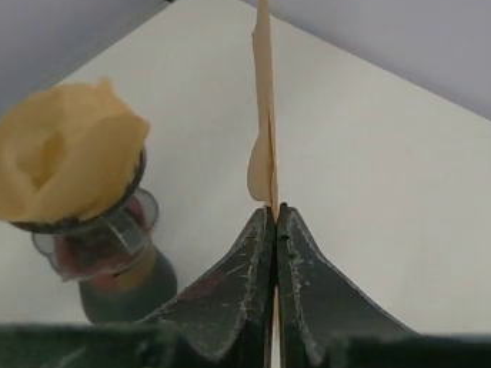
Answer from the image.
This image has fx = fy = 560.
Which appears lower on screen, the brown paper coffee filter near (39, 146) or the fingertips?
the fingertips
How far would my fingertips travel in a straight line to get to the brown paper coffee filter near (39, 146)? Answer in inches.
12.0 in
